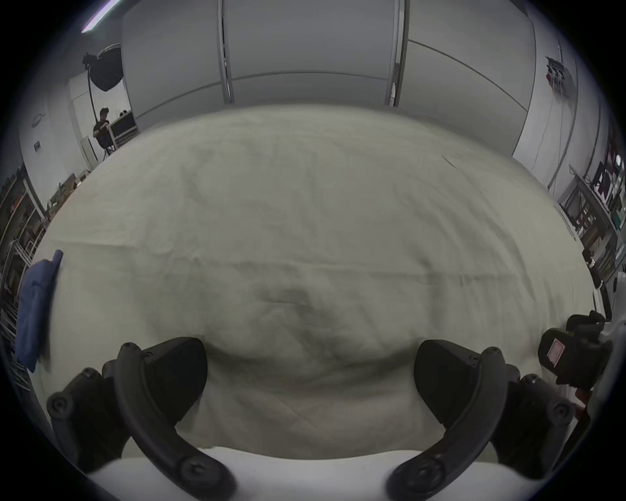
Depth to the spot at column 331, row 204, please. 128 millimetres
Could you figure out which of the spot at column 397, row 312 and the spot at column 432, row 213 is farther away? the spot at column 432, row 213
quick q: the spot at column 217, row 185 farther from cam than the spot at column 353, row 368? Yes or no? yes
closer one? the spot at column 279, row 137 / the spot at column 214, row 363 the spot at column 214, row 363
